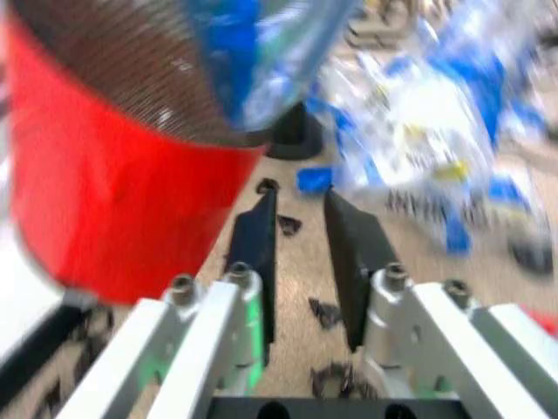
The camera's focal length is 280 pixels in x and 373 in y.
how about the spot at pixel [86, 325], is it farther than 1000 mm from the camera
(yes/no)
No.
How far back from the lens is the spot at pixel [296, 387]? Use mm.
398 mm.
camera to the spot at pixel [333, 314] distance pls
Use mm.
471 mm.
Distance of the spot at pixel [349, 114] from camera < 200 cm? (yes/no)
Yes.
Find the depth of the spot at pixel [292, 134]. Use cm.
83.4 cm.
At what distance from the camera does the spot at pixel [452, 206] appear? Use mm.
555 mm.
